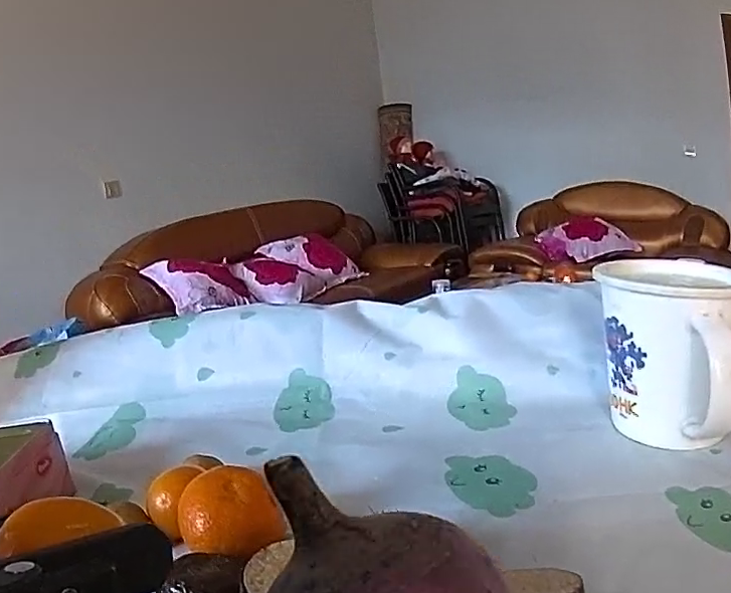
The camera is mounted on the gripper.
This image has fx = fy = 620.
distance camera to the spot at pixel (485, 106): 442 cm
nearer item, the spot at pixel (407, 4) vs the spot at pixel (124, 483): The spot at pixel (124, 483)
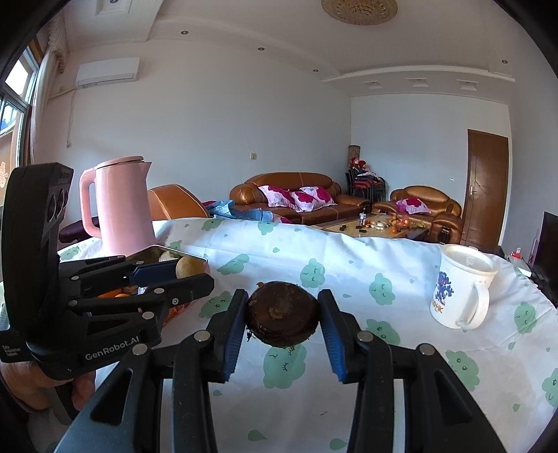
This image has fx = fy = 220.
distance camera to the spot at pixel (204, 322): 24 cm
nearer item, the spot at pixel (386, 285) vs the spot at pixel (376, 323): The spot at pixel (376, 323)
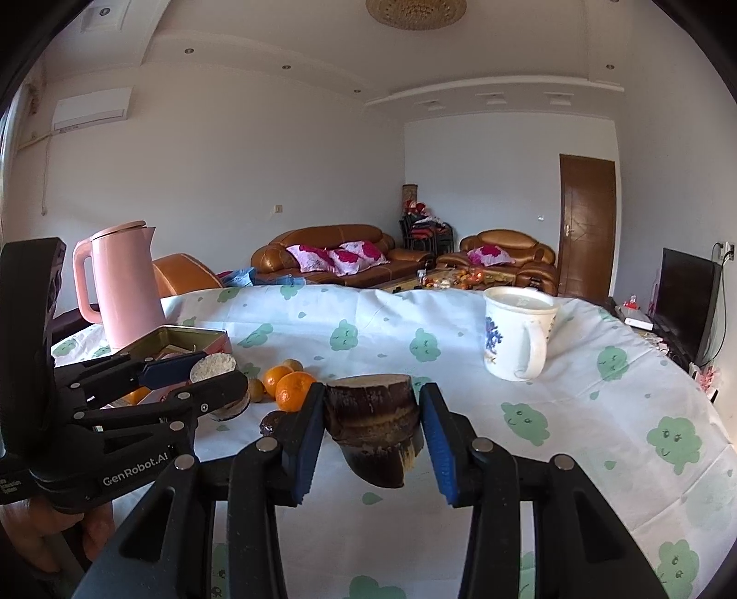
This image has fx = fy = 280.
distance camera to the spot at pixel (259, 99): 226 cm
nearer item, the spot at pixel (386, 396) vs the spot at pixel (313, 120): The spot at pixel (386, 396)
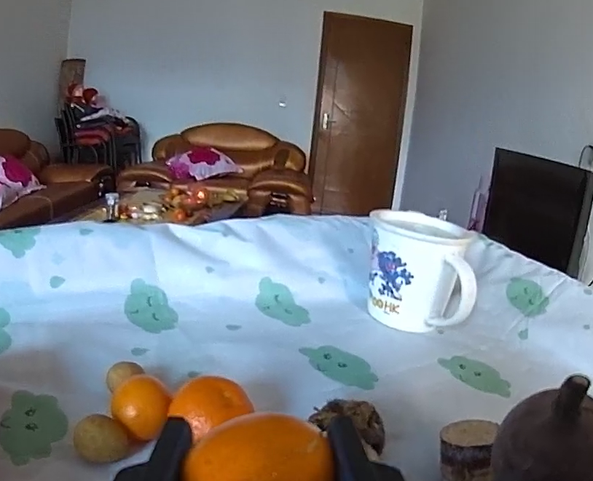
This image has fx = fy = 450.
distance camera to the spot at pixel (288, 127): 429 cm
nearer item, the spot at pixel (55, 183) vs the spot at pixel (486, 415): The spot at pixel (486, 415)
